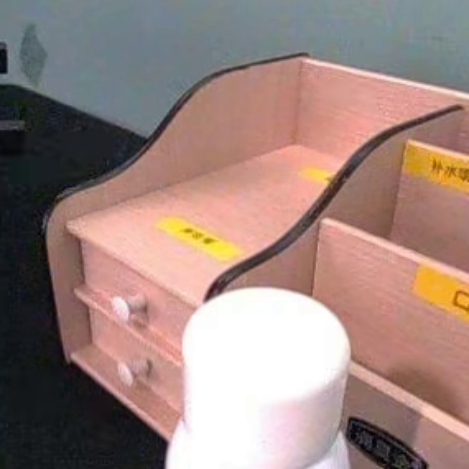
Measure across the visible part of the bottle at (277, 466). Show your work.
Real size ≈ 4.2 cm
Endpoints: (165, 466), (349, 466)
Size in pixels = 349 - 165 = 184 px
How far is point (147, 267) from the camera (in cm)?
28.1
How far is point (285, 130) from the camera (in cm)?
40.4
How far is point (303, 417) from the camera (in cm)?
12.7
